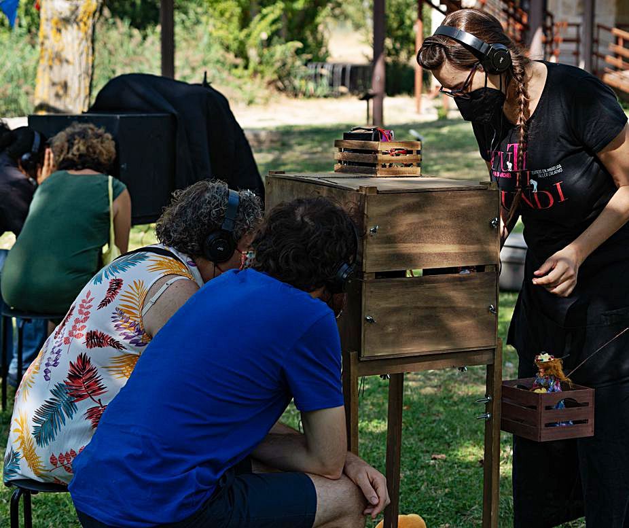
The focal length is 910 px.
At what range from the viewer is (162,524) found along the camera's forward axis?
201cm

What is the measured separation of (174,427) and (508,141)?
51.1 inches

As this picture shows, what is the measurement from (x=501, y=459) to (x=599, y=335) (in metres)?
1.60

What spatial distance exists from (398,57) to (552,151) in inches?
990

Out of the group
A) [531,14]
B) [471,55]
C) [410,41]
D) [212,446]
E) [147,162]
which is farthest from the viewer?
[410,41]

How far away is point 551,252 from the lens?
2723mm

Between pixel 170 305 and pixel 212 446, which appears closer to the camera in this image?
pixel 212 446

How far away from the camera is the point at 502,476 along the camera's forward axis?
3.93m

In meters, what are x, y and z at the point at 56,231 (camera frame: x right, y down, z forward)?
(-1.20, -0.15, 4.22)

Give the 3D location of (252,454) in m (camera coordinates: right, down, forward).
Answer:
(-0.16, 0.50, 2.40)

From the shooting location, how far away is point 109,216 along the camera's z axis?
14.1ft

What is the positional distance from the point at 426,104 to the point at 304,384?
1939 centimetres

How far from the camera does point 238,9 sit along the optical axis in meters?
24.4

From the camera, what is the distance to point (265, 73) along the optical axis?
23.3 meters

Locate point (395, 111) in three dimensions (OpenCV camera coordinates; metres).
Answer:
(1.78, -3.35, 19.89)

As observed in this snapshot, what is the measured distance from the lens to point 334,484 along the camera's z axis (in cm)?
224

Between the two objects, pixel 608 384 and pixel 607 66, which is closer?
pixel 608 384

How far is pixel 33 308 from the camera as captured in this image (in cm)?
428

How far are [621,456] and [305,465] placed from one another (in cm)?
104

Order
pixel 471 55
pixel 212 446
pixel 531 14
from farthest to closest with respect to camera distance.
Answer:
pixel 531 14 → pixel 471 55 → pixel 212 446

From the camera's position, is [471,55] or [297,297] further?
[471,55]

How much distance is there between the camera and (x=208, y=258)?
2582 millimetres

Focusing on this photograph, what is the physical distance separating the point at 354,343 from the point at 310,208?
0.44 m
